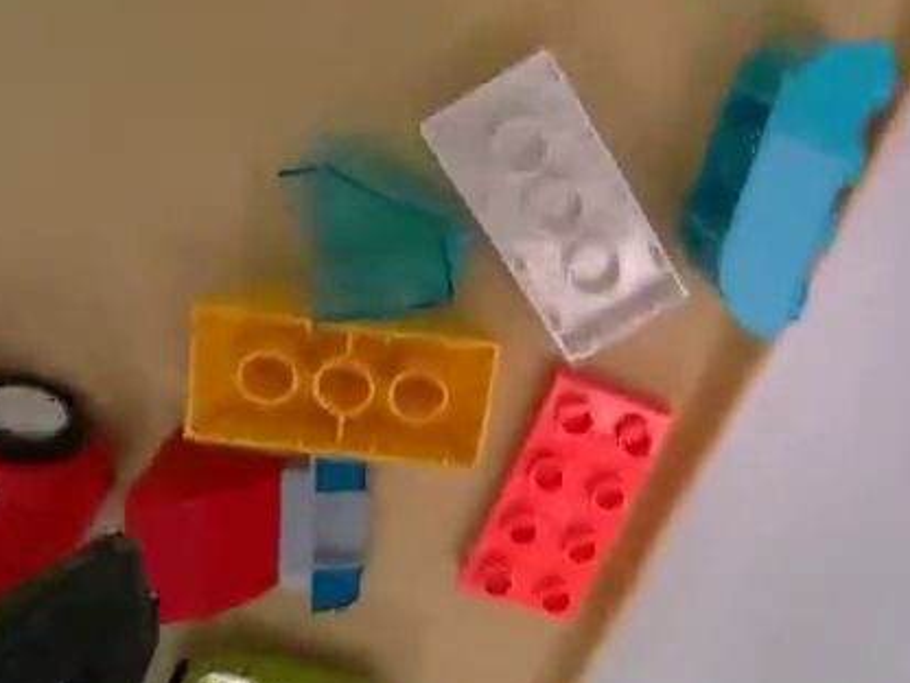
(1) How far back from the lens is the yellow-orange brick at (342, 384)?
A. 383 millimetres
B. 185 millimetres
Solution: B
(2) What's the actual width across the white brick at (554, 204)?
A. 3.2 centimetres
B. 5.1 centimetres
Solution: A
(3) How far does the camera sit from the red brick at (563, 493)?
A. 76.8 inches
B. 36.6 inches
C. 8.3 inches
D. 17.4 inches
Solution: C
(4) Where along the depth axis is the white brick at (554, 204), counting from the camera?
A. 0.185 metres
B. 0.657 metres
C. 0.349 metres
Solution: A
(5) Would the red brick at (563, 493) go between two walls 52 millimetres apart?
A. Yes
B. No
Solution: A
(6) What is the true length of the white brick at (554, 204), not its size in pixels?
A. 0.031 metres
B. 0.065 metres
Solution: B
